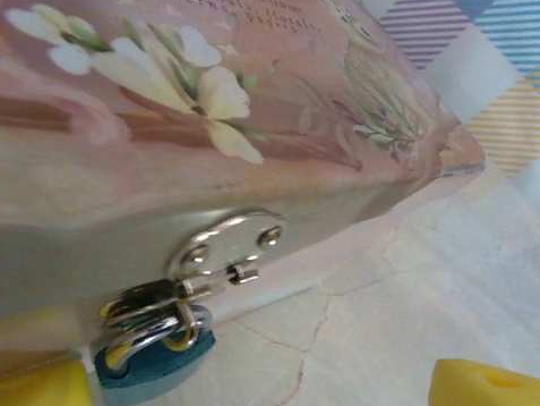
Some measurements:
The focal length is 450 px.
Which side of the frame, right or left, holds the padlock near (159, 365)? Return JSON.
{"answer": "left"}
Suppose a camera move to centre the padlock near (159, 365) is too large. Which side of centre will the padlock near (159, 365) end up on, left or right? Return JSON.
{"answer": "right"}
